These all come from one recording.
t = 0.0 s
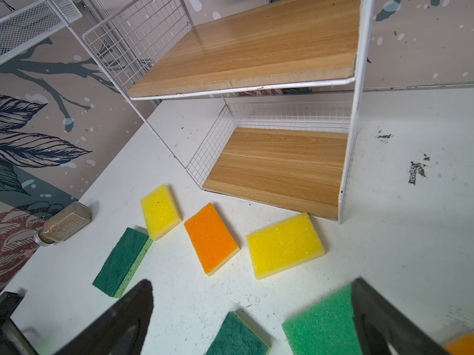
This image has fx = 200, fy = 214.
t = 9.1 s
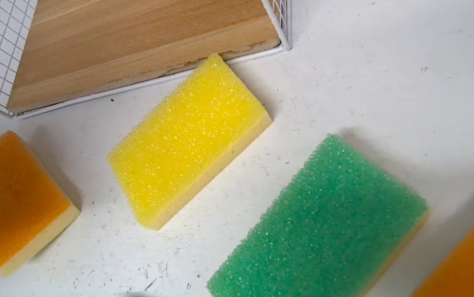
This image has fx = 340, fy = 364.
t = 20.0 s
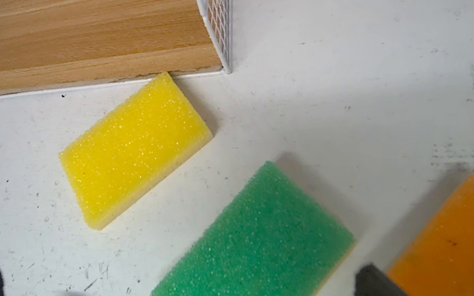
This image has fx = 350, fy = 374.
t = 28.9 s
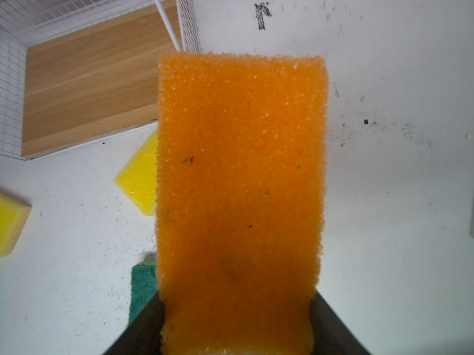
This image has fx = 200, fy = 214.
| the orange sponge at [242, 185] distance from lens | 7.6 centimetres |
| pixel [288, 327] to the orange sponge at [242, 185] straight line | 5.3 centimetres |
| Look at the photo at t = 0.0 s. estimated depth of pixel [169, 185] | 53.5 centimetres |
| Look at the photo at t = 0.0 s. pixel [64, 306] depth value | 44.2 centimetres |
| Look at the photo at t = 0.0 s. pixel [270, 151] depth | 45.3 centimetres |
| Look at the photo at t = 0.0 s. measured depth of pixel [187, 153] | 58.2 centimetres |
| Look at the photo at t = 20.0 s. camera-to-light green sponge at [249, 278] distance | 23.7 centimetres |
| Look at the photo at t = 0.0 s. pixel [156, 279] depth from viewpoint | 39.8 centimetres |
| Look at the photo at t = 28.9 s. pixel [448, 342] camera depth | 20.5 centimetres |
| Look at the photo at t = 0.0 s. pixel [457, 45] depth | 36.5 centimetres |
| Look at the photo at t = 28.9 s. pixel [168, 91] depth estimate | 7.7 centimetres |
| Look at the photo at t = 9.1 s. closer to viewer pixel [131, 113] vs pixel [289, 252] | pixel [289, 252] |
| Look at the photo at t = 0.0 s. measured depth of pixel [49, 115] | 61.8 centimetres |
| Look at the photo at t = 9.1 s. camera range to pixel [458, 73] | 19.9 centimetres |
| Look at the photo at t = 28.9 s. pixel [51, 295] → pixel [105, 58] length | 33.2 centimetres |
